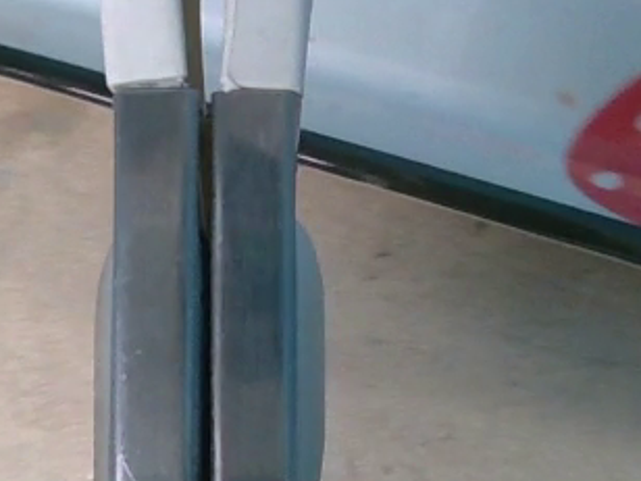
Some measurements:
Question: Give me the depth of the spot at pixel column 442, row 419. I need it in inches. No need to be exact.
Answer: about 7 inches

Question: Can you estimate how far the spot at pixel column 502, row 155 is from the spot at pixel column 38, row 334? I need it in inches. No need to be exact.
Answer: about 4 inches

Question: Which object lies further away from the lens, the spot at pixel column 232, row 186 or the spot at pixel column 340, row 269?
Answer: the spot at pixel column 340, row 269

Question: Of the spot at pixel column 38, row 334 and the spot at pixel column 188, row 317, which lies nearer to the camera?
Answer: the spot at pixel column 188, row 317

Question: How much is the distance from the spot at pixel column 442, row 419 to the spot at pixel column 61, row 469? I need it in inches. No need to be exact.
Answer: about 3 inches

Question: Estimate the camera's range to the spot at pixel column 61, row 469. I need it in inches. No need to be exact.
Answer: about 7 inches

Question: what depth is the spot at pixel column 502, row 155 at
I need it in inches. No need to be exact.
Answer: about 7 inches

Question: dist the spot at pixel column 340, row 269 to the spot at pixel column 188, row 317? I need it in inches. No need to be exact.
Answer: about 4 inches

